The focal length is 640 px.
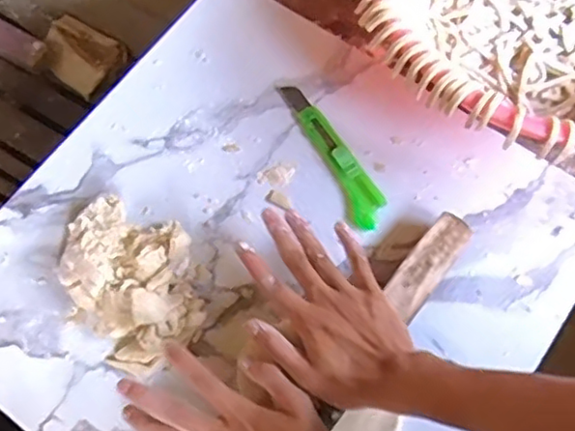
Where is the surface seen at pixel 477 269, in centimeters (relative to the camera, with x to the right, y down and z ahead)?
(17.8, 5.0, 60.0)

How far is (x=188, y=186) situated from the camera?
629 mm

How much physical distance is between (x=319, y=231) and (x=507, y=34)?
30.5cm

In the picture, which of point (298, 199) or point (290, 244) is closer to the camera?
point (290, 244)

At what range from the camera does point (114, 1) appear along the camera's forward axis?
1013 millimetres

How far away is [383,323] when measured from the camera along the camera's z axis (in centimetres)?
52.3

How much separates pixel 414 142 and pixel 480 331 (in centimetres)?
19.9

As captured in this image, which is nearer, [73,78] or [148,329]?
[148,329]

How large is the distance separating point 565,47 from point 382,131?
0.719 ft

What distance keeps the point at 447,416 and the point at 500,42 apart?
1.371 ft

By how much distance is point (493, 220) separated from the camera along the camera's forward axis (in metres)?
0.620

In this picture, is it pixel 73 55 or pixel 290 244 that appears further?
pixel 73 55

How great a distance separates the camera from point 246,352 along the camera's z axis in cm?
52.1

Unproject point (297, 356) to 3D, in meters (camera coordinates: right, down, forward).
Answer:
(0.008, 0.113, 0.510)

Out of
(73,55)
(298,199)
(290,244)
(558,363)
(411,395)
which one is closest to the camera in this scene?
(411,395)

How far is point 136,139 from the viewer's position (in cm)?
64.9

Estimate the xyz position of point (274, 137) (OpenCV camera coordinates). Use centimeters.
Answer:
(-1.3, -8.0, 65.0)

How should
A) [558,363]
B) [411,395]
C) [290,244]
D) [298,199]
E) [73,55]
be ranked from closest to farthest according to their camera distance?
[411,395], [290,244], [298,199], [73,55], [558,363]

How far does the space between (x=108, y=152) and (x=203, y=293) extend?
0.180 m

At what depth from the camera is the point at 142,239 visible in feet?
1.891

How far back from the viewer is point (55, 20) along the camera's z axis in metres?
1.130

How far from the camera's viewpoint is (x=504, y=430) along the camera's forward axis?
439 millimetres

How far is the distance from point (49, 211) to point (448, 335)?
40.1cm
